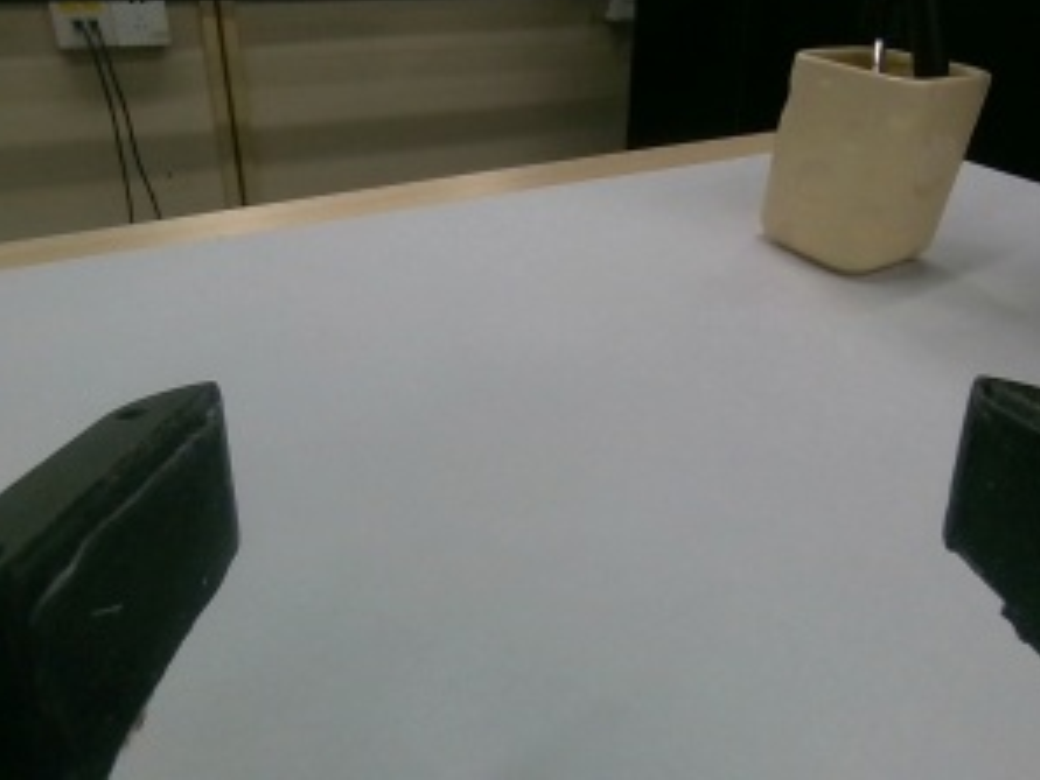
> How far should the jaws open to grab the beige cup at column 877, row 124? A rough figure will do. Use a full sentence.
In reality, the beige cup at column 877, row 124 is 0.10 metres wide.
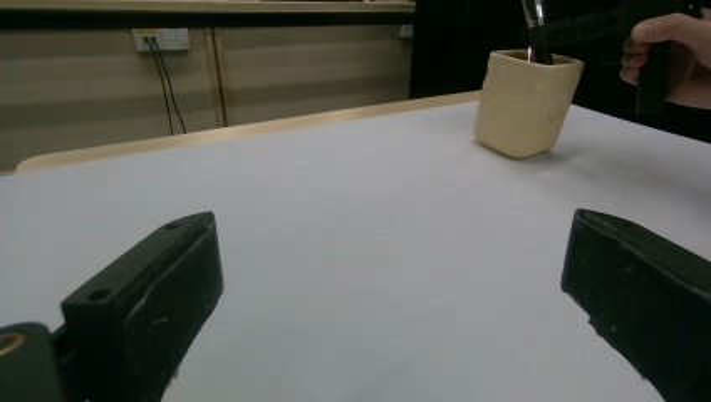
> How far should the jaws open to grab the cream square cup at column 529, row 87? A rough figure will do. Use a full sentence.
In reality, the cream square cup at column 529, row 87 is 0.10 metres wide.
